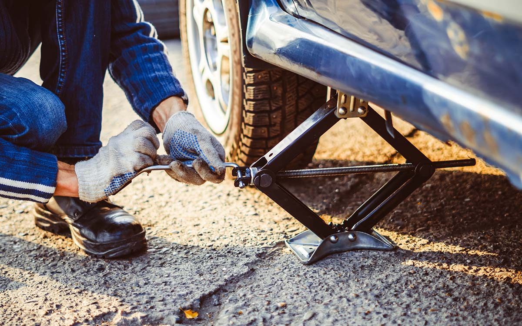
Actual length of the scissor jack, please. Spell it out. Thirty-seven centimetres.
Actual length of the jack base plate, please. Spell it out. Seventeen centimetres.
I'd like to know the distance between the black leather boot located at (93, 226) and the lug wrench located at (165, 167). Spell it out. Twenty centimetres.
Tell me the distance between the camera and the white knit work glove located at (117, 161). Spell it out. One hundred eight centimetres.
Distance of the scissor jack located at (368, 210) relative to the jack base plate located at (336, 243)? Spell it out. Seven centimetres.
